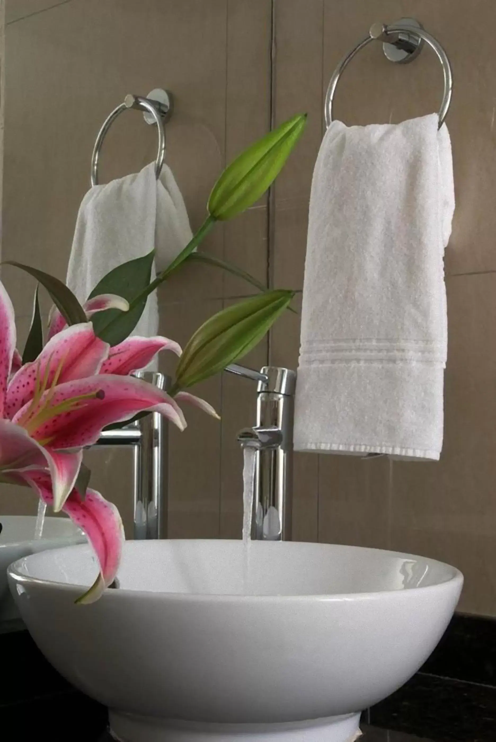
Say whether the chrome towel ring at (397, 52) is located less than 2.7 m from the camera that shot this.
yep
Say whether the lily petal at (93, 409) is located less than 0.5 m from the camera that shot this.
nope
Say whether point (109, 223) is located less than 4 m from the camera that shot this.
yep
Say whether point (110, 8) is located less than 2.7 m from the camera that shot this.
yep
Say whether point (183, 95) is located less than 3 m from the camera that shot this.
yep
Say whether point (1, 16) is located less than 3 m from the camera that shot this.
yep
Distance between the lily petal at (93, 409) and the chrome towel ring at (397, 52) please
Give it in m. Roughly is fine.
approx 1.0 m
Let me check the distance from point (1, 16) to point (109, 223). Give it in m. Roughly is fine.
It comes to 0.3 m.
